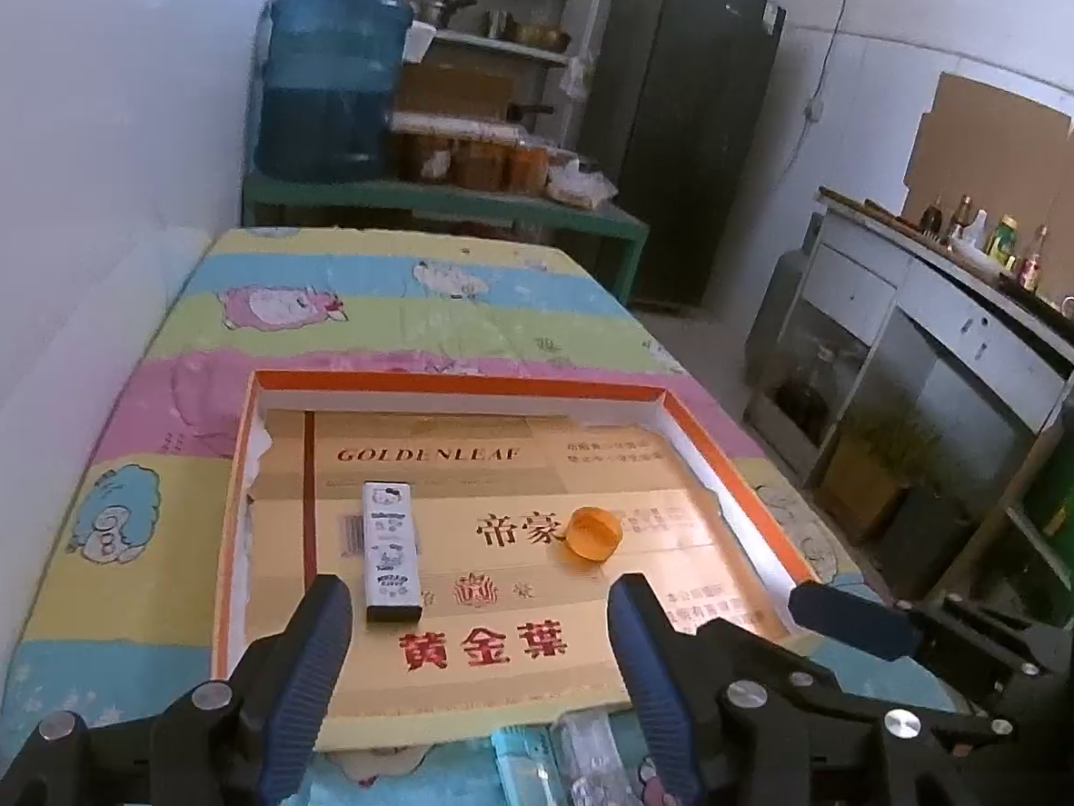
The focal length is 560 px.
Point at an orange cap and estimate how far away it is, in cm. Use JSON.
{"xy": [591, 532], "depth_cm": 30.1}
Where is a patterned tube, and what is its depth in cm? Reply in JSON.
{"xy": [602, 804], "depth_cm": 16.9}
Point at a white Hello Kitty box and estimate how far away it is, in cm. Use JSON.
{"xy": [390, 550], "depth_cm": 25.6}
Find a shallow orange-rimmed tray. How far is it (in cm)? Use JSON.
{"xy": [461, 380], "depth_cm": 36.7}
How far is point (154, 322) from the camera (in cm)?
42.5
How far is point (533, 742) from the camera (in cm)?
19.4
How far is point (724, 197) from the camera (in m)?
2.021
